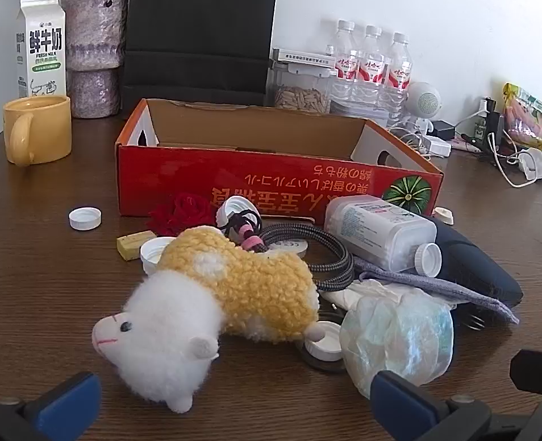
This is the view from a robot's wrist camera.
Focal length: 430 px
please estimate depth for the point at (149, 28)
66.1cm.
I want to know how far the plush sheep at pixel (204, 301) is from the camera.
22.1cm.
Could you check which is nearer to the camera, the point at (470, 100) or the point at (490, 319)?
The point at (490, 319).
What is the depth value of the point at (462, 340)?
29.0cm.
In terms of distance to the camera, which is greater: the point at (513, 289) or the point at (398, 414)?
The point at (513, 289).
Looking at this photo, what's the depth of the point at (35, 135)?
46.5cm.
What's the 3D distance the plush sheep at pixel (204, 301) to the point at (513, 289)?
26.4cm.
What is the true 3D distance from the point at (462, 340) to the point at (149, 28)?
66.3cm.
